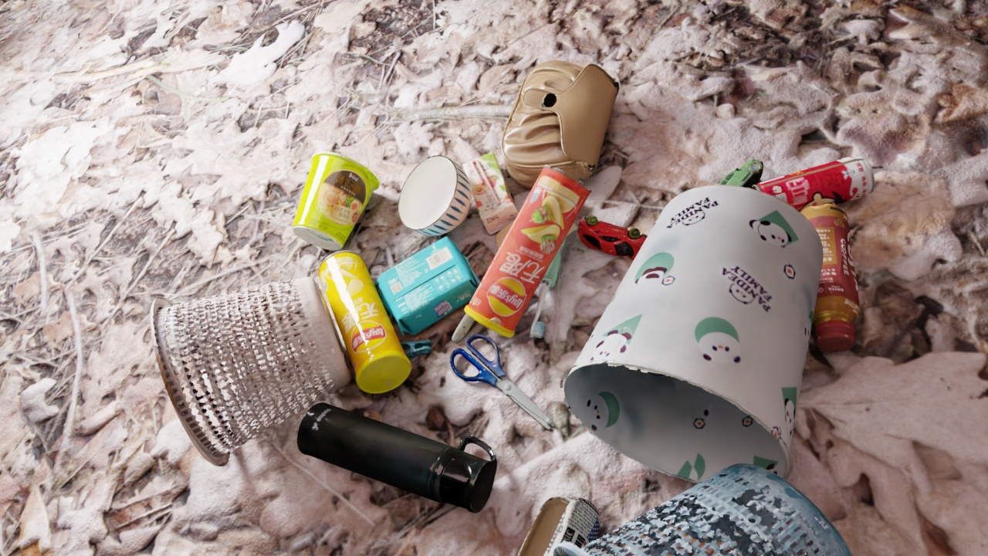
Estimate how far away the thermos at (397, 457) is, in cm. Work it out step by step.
Opposite edges: (299, 423), (494, 480)
Real size parallel to the image plane ≈ 24.4 cm
Apparent size = √((494 - 299)² + (480 - 423)²) = 203 px
Focal length ≈ 710 px
Distance = focal length × real size / apparent size = 710 × 24.4 / 203 = 85.3 cm
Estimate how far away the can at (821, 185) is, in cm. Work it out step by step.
Opposite edges: (759, 191), (868, 162)
Real size parallel to the image plane ≈ 14.1 cm
Apparent size = √((868 - 759)² + (191 - 162)²) = 113 px
Distance = focal length × real size / apparent size = 710 × 14.1 / 113 = 88.6 cm
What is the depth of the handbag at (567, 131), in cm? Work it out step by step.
Opposite edges: (572, 63), (572, 179)
Real size parallel to the image plane ≈ 17.1 cm
Apparent size = 179 - 63 = 116 px
Distance = focal length × real size / apparent size = 710 × 17.1 / 116 = 104.7 cm
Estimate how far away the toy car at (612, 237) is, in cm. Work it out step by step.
Opposite edges: (578, 227), (641, 245)
Real size parallel to the image plane ≈ 8.7 cm
Apparent size = √((641 - 578)² + (245 - 227)²) = 66 px
Distance = focal length × real size / apparent size = 710 × 8.7 / 66 = 93.6 cm
